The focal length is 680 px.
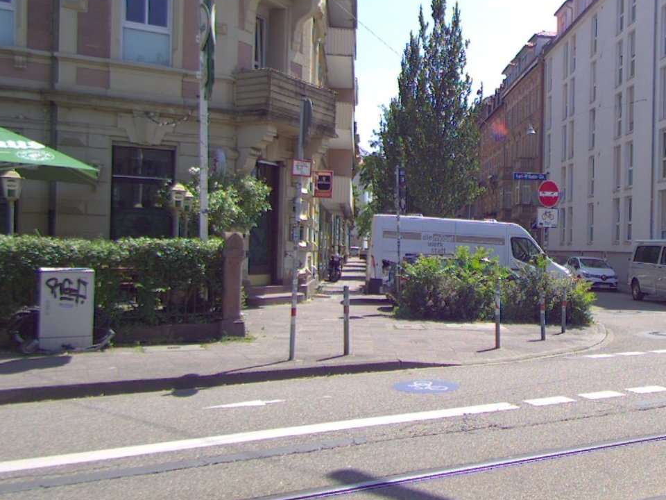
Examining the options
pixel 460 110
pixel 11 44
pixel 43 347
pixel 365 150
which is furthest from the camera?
pixel 365 150

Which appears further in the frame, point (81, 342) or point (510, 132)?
point (510, 132)

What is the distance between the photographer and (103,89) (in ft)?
50.6

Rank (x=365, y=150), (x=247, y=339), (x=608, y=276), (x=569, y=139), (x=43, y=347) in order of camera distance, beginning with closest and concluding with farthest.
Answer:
(x=43, y=347), (x=247, y=339), (x=608, y=276), (x=569, y=139), (x=365, y=150)

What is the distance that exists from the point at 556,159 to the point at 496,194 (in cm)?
1564

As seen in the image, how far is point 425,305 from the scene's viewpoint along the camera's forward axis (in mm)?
14258

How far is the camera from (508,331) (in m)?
11.2

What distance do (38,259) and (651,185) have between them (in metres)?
27.0

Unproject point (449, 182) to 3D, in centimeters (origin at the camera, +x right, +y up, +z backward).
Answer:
(434, 240, -2502)

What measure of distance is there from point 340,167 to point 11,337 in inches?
967

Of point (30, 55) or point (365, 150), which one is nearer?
point (30, 55)

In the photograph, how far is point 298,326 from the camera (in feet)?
36.5

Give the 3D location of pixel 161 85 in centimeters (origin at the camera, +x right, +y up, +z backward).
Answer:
(-366, 348, -1598)

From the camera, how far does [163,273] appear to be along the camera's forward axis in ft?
34.8

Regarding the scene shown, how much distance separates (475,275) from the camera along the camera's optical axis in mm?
14742

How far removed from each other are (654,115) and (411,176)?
1249cm

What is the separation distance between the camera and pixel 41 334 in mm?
9479

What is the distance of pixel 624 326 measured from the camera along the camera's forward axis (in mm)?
13132

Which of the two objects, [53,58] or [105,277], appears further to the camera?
[53,58]

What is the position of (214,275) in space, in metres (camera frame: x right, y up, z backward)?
(-1.73, -0.36, -10.84)

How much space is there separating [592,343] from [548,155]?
38.6 m

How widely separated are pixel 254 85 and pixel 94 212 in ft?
14.1

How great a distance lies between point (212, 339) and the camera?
964cm
